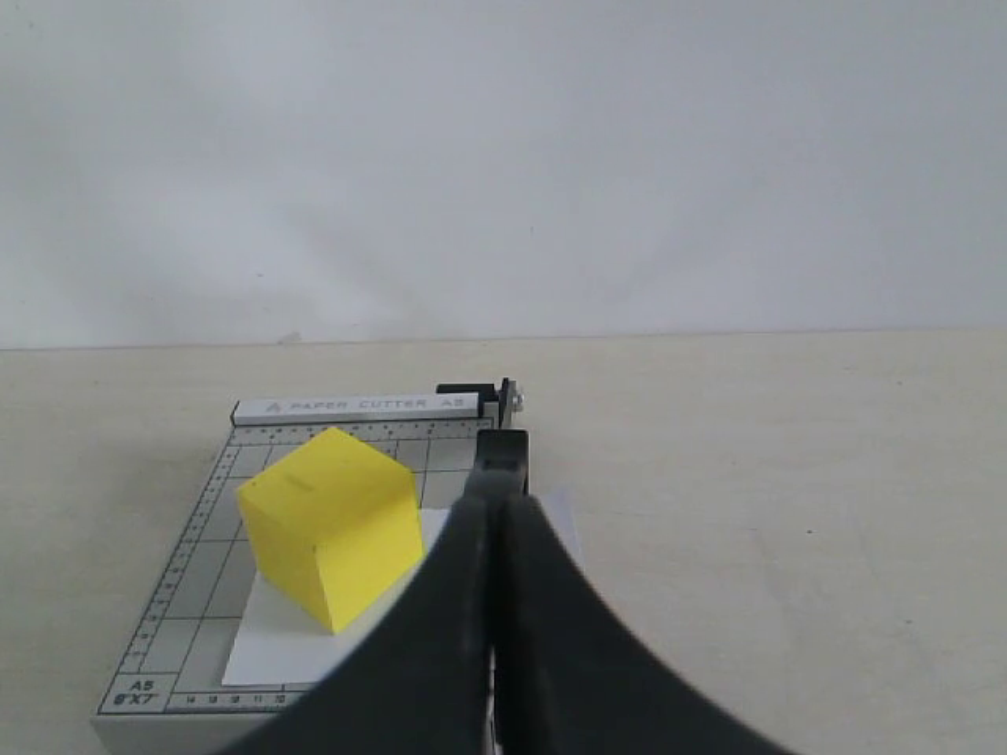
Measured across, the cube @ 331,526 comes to 3.6 inches.
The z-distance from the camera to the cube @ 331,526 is 13.9 inches.
